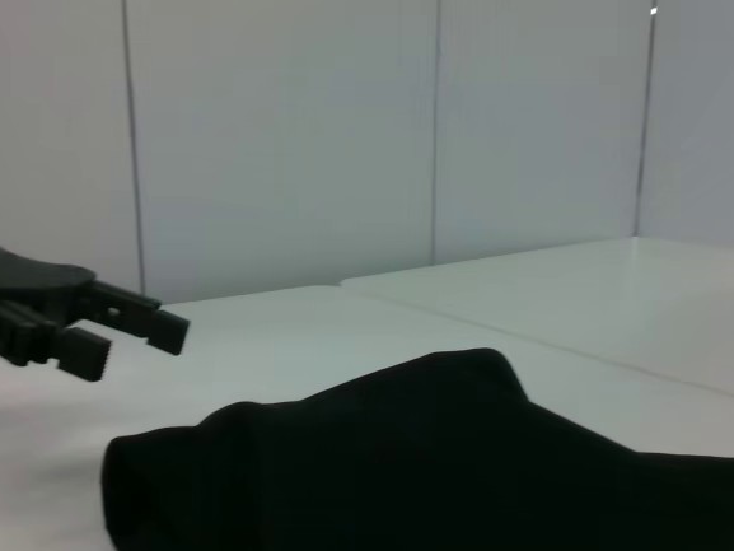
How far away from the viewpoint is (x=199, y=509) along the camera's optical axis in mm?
357

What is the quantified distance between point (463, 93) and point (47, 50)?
20.62 inches

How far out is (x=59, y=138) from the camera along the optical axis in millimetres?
798

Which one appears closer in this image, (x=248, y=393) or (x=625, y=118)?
(x=248, y=393)

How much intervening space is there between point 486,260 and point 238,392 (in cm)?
60.1

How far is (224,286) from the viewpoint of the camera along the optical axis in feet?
3.015

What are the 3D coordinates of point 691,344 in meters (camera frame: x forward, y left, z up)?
(0.653, -0.272, -0.058)

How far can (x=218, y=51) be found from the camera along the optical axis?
0.866 metres

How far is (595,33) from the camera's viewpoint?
1.147m

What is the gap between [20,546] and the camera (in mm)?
346

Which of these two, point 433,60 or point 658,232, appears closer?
point 433,60

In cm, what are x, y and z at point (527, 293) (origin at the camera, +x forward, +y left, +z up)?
(86.1, -17.9, -2.0)

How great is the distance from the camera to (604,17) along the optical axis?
1149mm

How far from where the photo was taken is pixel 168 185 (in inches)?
34.00

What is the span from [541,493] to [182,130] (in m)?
0.624

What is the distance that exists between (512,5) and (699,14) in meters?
0.294

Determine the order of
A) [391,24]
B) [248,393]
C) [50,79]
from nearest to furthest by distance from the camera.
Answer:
[248,393] < [50,79] < [391,24]

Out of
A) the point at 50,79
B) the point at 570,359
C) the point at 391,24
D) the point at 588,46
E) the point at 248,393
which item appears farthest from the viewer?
the point at 588,46

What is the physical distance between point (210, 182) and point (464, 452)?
1.859 feet

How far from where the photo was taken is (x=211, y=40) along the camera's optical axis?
86.1cm

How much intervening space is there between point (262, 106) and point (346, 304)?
0.874ft

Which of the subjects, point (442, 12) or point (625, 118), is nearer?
point (442, 12)

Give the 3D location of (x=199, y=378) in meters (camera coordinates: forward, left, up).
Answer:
(0.574, 0.125, -0.077)
